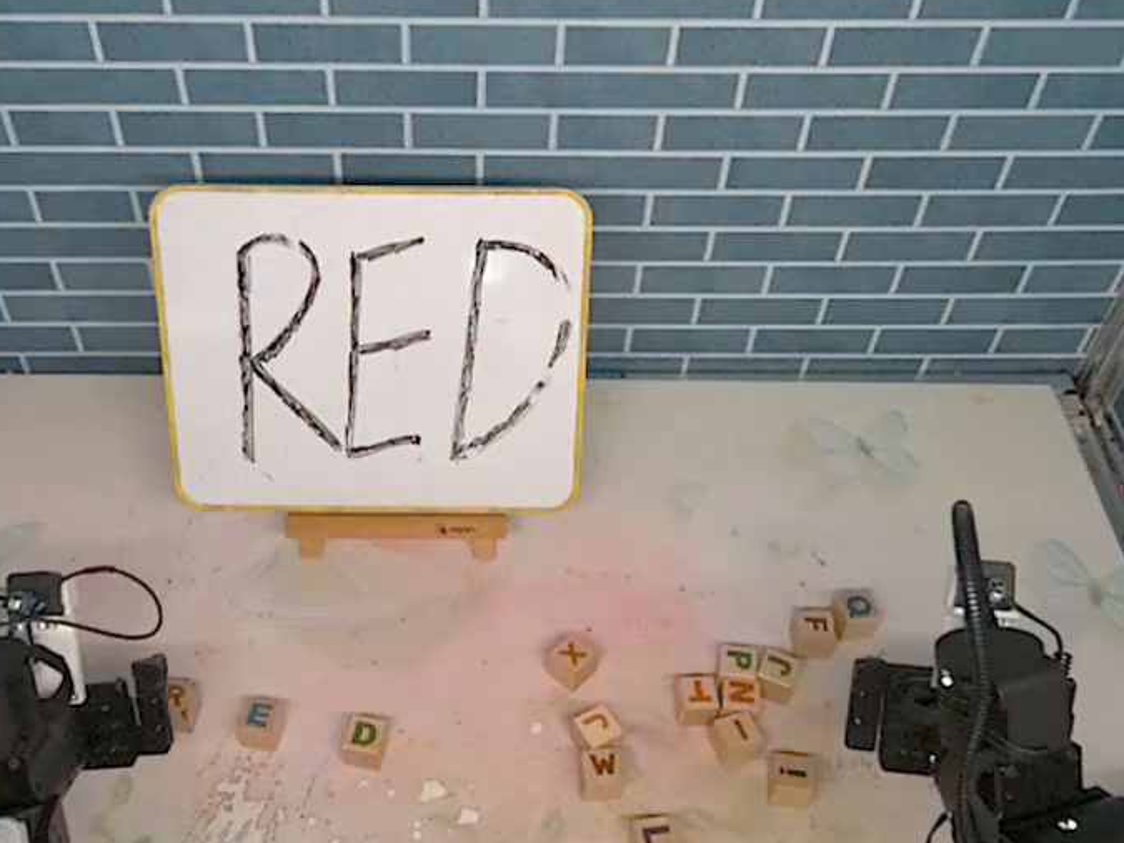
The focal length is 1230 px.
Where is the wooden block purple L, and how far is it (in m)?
(656, 840), 0.901 m
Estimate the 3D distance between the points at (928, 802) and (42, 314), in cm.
92.1
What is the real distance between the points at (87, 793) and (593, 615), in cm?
43.6
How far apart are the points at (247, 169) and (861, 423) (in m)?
0.639
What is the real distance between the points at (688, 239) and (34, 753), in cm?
72.0
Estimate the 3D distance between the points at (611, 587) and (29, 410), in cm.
61.5
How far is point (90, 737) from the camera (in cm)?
84.0
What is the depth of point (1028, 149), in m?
1.068
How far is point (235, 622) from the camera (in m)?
1.059
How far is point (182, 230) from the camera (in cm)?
97.1
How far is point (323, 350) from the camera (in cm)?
101.2
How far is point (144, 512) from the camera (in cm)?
112.2
